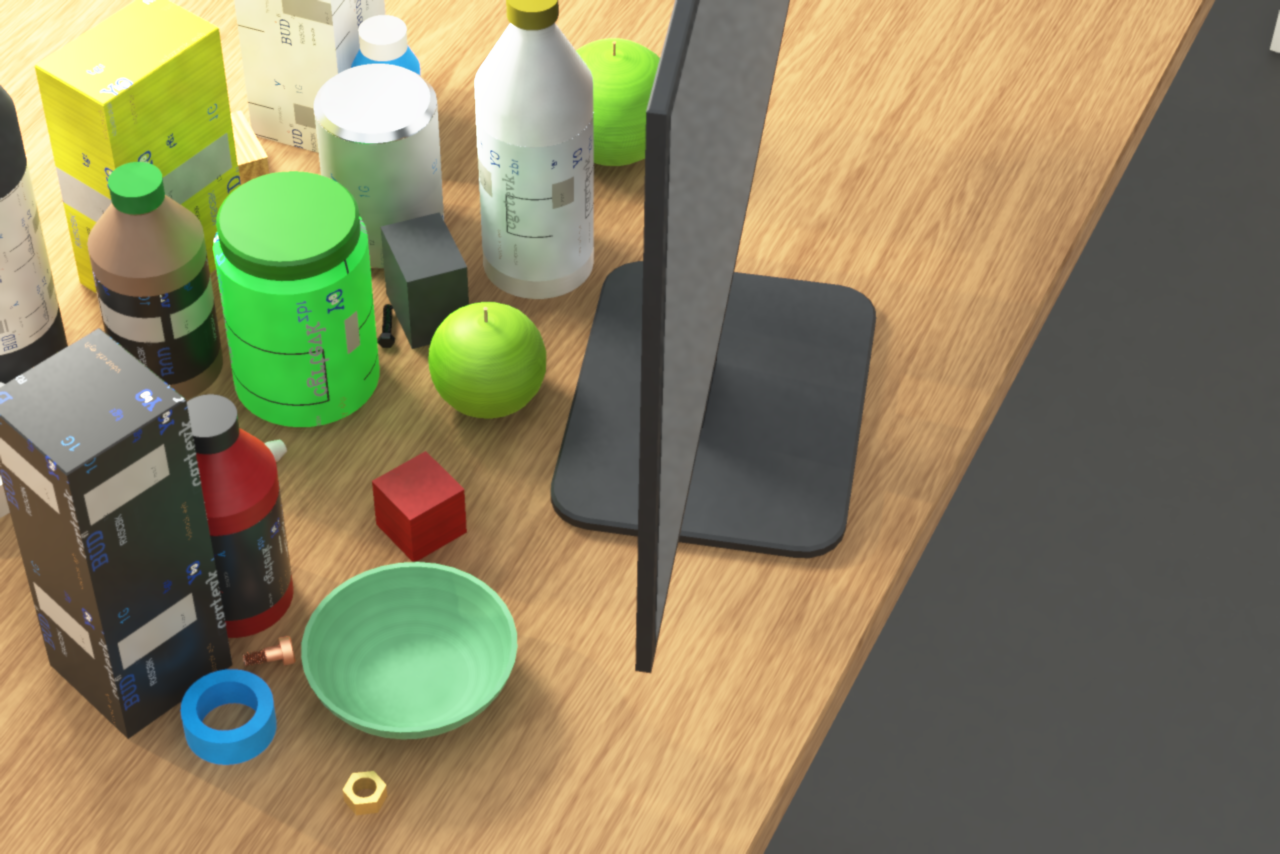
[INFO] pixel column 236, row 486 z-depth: 1.26 metres.
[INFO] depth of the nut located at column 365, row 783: 1.26 metres.
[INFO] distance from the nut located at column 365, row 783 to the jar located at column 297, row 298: 0.28 metres.
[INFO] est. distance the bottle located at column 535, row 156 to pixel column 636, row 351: 0.13 metres.
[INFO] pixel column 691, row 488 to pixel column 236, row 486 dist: 0.27 metres.
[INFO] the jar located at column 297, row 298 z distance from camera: 1.36 metres.
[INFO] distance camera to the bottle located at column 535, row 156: 1.43 metres.
